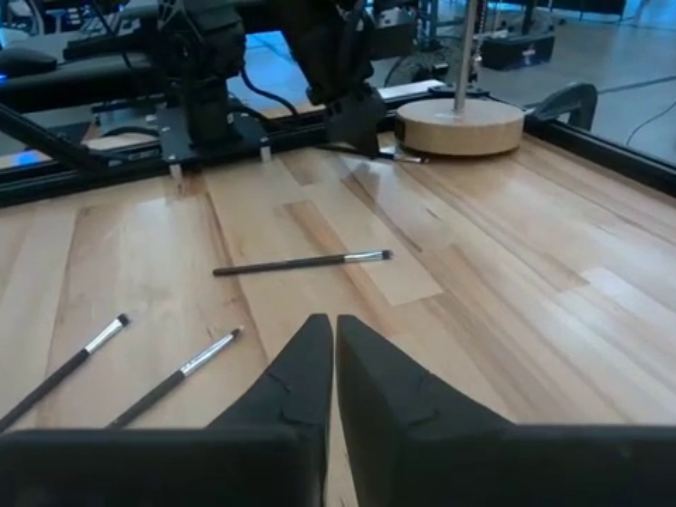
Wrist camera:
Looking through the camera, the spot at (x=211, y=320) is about 31 centimeters away.
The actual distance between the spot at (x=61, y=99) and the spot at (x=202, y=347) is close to 65 centimeters.
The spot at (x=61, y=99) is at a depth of 71 centimeters.
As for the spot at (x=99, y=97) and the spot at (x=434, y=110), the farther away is the spot at (x=99, y=97).
